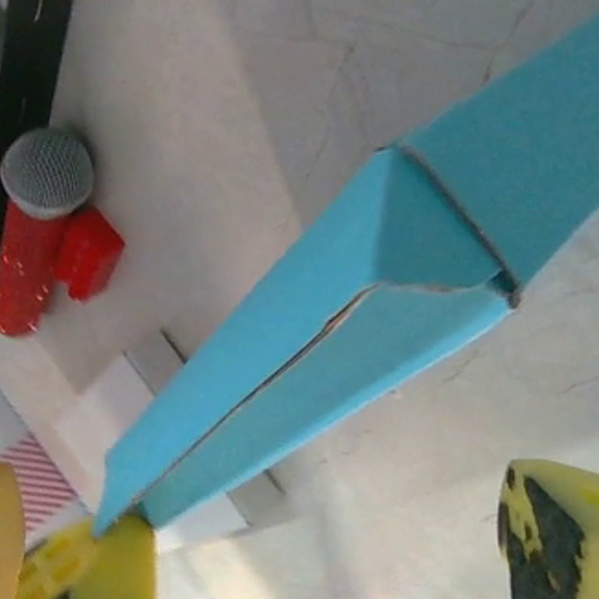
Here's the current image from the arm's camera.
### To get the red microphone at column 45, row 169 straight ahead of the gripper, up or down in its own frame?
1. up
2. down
2.

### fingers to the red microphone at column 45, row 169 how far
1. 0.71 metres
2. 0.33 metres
2.

